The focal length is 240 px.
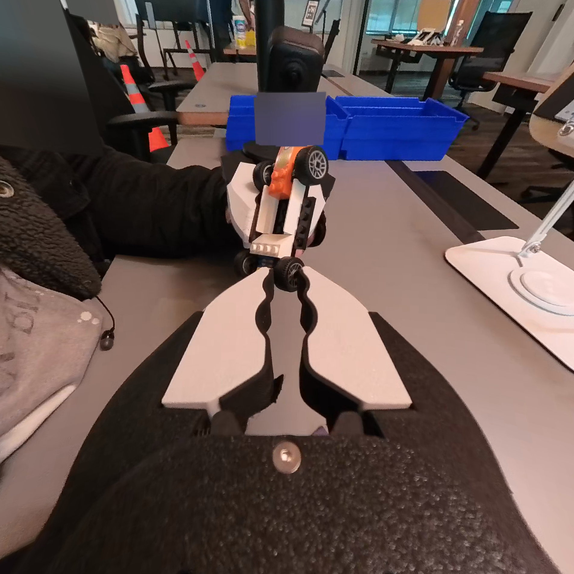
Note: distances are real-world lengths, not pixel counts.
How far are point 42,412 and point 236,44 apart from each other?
3.23 m

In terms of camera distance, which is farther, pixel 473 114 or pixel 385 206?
pixel 473 114

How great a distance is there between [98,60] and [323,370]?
4.753 ft

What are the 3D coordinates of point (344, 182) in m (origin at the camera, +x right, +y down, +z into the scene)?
(0.133, -0.238, 0.555)

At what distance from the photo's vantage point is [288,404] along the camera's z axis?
230 mm

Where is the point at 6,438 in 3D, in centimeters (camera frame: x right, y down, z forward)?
(-22.3, 12.1, 19.3)

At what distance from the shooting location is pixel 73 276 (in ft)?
0.84

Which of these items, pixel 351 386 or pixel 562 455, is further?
pixel 562 455

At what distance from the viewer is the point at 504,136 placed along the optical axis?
1.91m

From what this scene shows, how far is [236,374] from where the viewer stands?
71mm

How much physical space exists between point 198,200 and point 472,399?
1.249 ft

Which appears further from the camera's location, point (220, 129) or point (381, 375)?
point (220, 129)

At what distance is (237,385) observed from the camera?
67 mm

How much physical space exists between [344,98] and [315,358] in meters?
0.85

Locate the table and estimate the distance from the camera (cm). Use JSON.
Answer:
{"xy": [388, 248], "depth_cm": 39.5}

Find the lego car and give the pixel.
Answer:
(285, 213)

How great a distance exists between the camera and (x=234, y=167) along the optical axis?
0.650 ft

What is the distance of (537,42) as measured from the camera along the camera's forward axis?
11.366 feet

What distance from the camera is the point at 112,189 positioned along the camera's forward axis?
0.31 meters
